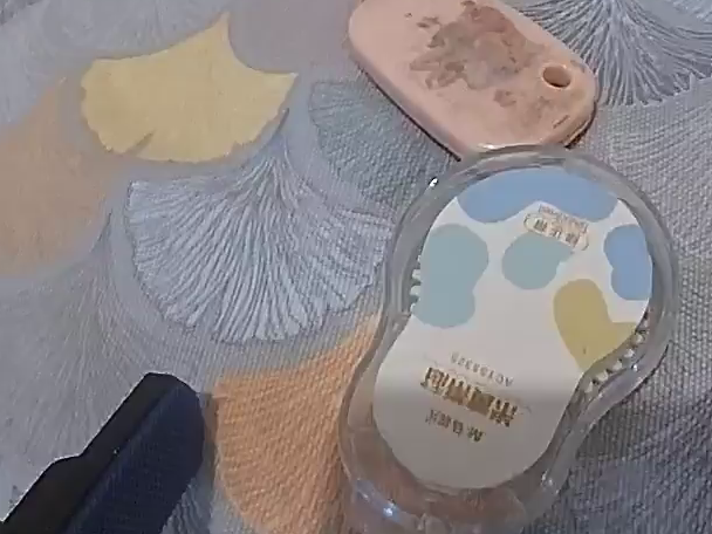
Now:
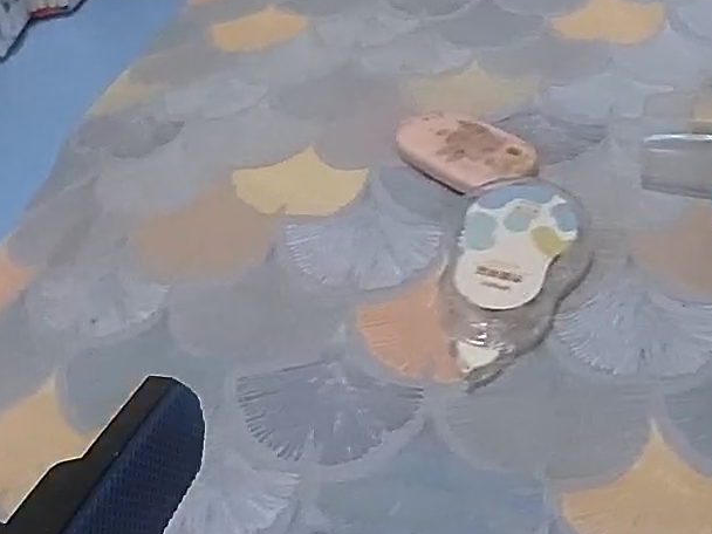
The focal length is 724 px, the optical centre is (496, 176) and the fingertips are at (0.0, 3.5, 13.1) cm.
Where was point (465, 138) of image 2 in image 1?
[467, 42]
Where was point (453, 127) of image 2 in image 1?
[453, 13]
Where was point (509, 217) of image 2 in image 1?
[517, 247]
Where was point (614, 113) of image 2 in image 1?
out of view
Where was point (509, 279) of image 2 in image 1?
[488, 412]
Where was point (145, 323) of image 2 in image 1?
out of view
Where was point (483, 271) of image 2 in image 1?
[437, 382]
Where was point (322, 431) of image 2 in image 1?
out of view
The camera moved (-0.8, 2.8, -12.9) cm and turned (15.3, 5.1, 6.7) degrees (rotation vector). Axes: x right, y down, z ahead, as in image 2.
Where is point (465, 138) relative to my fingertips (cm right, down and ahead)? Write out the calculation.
In image 1: (467, 42)
Lens distortion: small
With the camera's turn undone = (467, 42) rotated by (-15.3, -5.1, -6.7) degrees = (398, 244)
Parallax in y = 244 - 138 = 106 px
Pixels from centre = 244 - 176 = 68 px
Depth = (focal length * move down - pixels from centre * move ahead) / parallax = (724 * 2.8 - 68 * (-12.9)) / 106 = (2027.2 - (-877.2)) / 106 = 2904.4 / 106 = 27.4 cm
Right of the camera = (x - centre x) * depth / focal length = (465 - 496) * 27.4 / 724 = -1.2 cm
Down from the camera = (y - centre y) * depth / focal length = (138 - 176) * 27.4 / 724 = -1.4 cm
Offset = (right, down, depth) - fingertips = (-1.2, -1.4, 27.4) - (0.0, 3.5, 13.1) = (-1.2, -4.9, 14.3) cm
Is that point where the fingertips would close? no
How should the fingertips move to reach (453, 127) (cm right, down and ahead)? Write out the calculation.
In image 1: (453, 13)
Lens distortion: small
With the camera's turn undone = (453, 13) rotated by (-15.3, -5.1, -6.7) degrees = (382, 218)
Parallax in y = 218 - 127 = 91 px
Pixels from centre = 218 - 176 = 42 px
Depth = (focal length * move down - pixels from centre * move ahead) / parallax = (724 * 2.8 - 42 * (-12.9)) / 91 = (2027.2 - (-541.8)) / 91 = 2569 / 91 = 28.2 cm
Right of the camera = (x - centre x) * depth / focal length = (453 - 496) * 28.2 / 724 = -1.7 cm
Down from the camera = (y - centre y) * depth / focal length = (127 - 176) * 28.2 / 724 = -1.9 cm
Offset = (right, down, depth) - fingertips = (-1.7, -1.9, 28.2) - (0.0, 3.5, 13.1) = (-1.7, -5.4, 15.1) cm
Is that point where the fingertips would close? no
